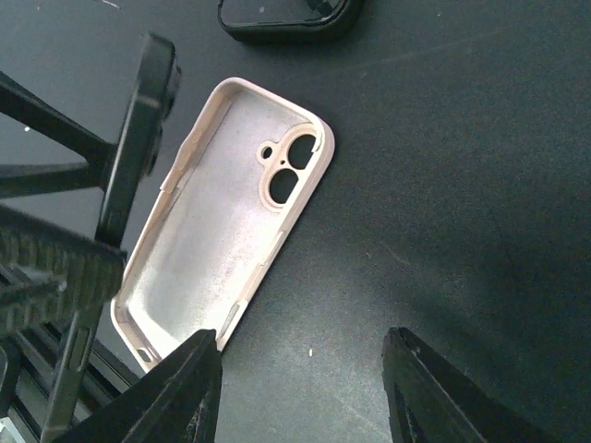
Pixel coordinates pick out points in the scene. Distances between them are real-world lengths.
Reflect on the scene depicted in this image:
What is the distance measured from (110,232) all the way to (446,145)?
116 millimetres

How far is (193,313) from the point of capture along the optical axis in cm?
18.6

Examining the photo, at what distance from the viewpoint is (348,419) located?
13.9 cm

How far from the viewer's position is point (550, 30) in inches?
4.66

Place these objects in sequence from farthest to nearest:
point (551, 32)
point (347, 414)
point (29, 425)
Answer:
point (29, 425)
point (347, 414)
point (551, 32)

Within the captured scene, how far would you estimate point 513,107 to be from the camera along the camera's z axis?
0.399 ft

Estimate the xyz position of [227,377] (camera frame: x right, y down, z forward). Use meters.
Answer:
(-0.030, 0.073, 0.171)

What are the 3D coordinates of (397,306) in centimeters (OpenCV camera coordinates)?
(3.9, 3.1, 13.4)

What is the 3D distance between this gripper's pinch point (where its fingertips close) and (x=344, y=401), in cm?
6.1

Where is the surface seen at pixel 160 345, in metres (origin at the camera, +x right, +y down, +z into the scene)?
(-0.072, 0.067, 0.196)

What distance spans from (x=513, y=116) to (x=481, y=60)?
2.4 centimetres

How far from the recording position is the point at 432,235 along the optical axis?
0.131 meters

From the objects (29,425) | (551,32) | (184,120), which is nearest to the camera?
(551,32)

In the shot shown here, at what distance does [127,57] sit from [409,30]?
0.625 feet

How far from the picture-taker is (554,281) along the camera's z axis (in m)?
0.111

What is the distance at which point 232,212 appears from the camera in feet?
0.588

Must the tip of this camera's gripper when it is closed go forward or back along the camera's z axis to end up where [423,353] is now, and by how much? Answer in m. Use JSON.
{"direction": "back", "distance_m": 0.020}

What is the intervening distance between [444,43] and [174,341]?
186 millimetres

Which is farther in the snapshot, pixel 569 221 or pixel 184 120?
pixel 184 120

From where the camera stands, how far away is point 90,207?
247 mm

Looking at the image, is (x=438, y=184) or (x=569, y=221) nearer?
(x=569, y=221)

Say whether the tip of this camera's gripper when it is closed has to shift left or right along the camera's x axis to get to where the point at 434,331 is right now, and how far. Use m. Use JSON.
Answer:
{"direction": "right", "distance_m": 0.048}

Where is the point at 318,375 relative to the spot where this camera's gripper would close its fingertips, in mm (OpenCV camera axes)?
(8, 29, 52)

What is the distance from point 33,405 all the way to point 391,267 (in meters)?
0.271

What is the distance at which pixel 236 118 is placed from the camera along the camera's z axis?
0.185 meters

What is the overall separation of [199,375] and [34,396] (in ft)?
0.832

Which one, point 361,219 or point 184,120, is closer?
point 361,219
